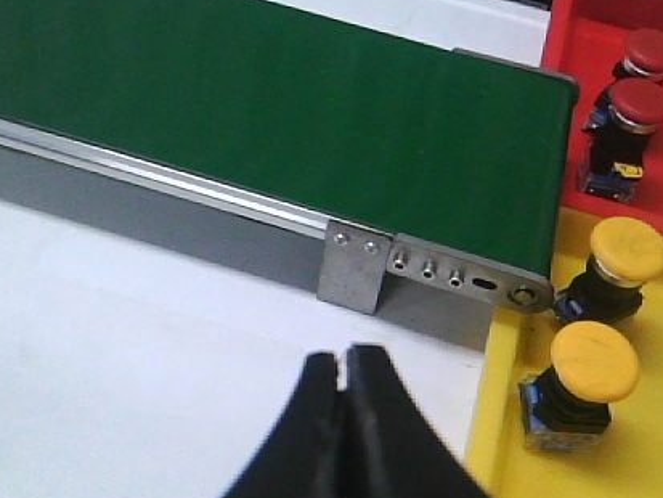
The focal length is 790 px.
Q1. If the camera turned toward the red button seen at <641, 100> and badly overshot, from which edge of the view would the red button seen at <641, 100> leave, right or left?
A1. left

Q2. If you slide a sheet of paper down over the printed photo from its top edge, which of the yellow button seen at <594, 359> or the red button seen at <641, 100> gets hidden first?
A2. the red button

